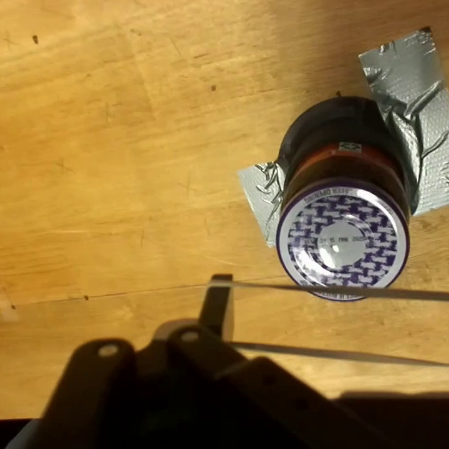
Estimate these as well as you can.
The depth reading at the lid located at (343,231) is 23.0 centimetres.
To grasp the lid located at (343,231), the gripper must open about 6.5 centimetres.
